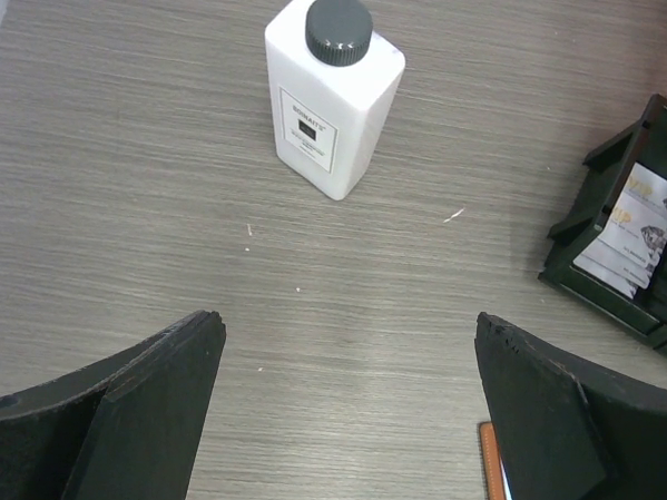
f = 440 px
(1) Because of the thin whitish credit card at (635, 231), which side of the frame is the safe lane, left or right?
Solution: left
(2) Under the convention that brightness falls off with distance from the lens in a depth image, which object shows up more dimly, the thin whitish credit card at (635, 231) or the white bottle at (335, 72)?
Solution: the thin whitish credit card
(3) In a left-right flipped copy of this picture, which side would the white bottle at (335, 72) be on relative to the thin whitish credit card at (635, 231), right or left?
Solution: right
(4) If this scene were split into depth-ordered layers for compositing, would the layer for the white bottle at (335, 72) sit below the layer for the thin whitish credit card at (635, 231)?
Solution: no
